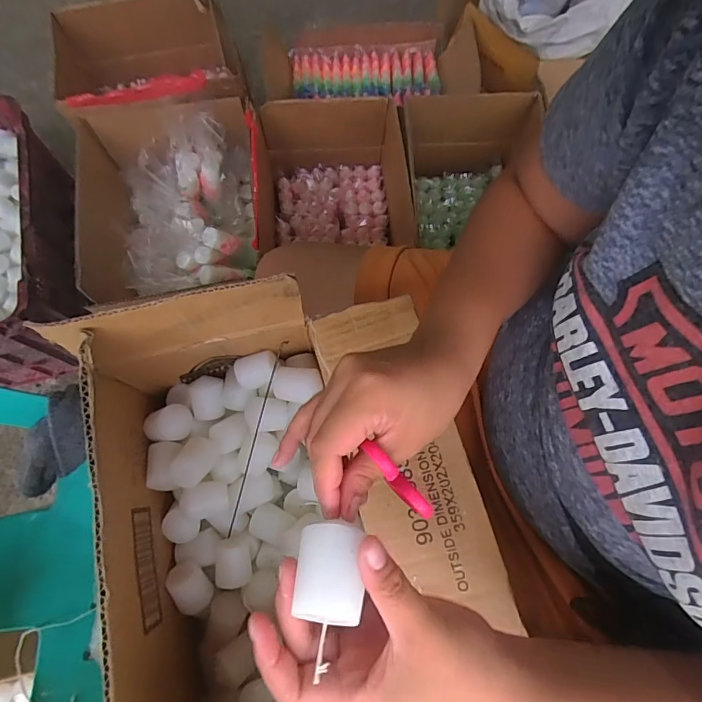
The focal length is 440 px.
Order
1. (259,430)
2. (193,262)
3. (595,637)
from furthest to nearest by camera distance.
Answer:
(193,262)
(259,430)
(595,637)

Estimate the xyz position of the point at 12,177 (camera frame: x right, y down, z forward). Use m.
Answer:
(-0.658, -0.338, 0.847)

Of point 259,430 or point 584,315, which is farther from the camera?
point 259,430

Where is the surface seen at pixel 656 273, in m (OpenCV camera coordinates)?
(0.150, -0.038, 0.214)

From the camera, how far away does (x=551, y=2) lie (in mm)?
997

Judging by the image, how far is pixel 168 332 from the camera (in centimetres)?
36.2

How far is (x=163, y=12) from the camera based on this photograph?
869 mm

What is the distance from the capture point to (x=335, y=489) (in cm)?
22.9

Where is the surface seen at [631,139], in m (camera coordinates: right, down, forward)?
(0.137, -0.103, 0.212)

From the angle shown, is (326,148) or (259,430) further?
(326,148)

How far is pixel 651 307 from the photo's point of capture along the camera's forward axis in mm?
218

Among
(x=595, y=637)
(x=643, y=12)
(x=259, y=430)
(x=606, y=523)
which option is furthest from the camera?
(x=259, y=430)

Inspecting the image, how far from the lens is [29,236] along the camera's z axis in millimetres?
806

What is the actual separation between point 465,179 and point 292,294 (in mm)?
775

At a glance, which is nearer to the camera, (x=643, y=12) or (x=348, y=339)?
(x=643, y=12)

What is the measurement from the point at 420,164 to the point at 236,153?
404 millimetres

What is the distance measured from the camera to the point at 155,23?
2.932ft

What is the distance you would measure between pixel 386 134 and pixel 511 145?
285mm

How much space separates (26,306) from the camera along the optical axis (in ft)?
2.402

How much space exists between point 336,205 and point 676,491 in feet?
2.783

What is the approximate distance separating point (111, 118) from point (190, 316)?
72.7cm

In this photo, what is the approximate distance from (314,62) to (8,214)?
2.317 feet

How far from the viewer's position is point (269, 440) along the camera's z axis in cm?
47.7
